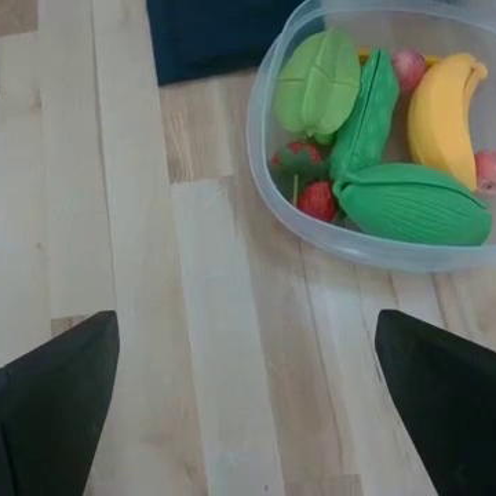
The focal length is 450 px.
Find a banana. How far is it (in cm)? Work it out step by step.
Pixel: (448, 106)
Edge pixels: (407, 116), (468, 121)
Apparent size = √((468 - 407)² + (121 - 116)²) = 61 px
Real size ≈ 3.5 cm
Distance = focal length · real size / apparent size = 450 · 3.5 / 61 = 25.8 cm
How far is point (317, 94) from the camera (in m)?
0.268
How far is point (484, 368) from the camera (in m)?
0.073
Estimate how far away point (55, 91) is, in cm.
33.3
